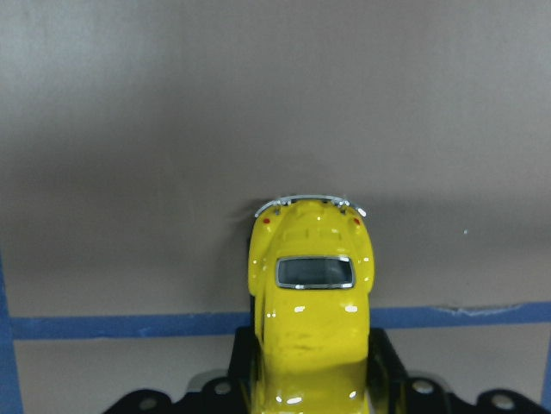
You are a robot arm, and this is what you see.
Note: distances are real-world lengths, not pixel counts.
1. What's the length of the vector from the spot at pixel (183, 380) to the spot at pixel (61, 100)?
It comes to 13 cm.
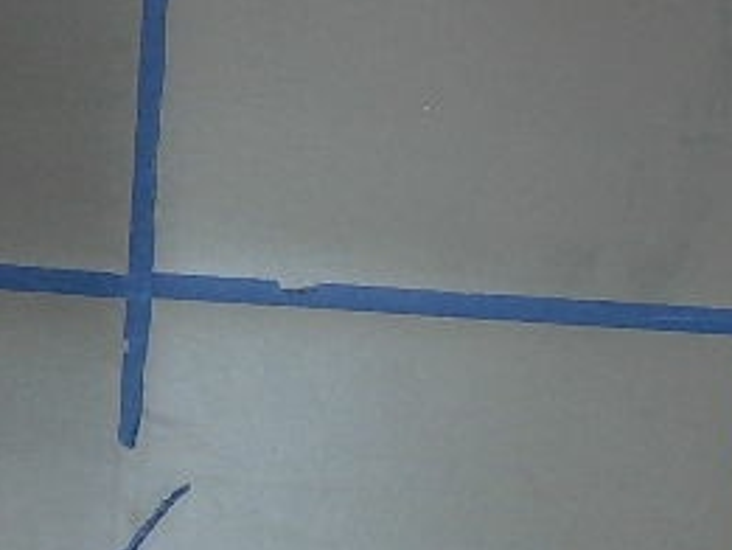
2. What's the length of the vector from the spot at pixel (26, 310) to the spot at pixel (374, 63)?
It comes to 17 cm.
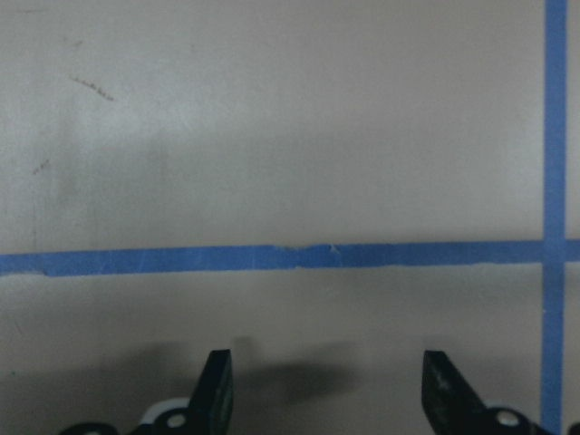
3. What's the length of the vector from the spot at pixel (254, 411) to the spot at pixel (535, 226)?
It comes to 15 cm.
